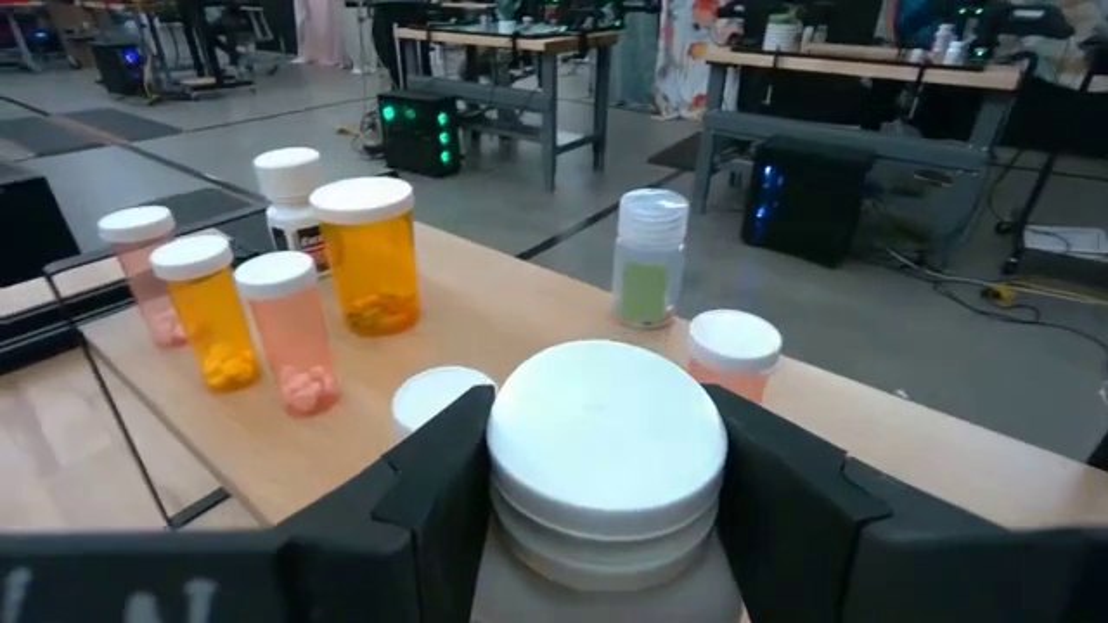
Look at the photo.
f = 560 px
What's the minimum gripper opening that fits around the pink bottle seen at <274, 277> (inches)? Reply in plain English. Looks like 1.0 inches.
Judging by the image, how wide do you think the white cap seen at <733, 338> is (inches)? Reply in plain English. About 1.1 inches.
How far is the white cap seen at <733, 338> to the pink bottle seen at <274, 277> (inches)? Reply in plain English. They're about 6.3 inches apart.
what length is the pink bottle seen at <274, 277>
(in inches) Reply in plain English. I'd say 2.6 inches.
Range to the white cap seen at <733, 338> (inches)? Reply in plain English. I'd estimate 6.5 inches.
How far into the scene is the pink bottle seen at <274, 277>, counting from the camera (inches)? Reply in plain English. About 7.9 inches.
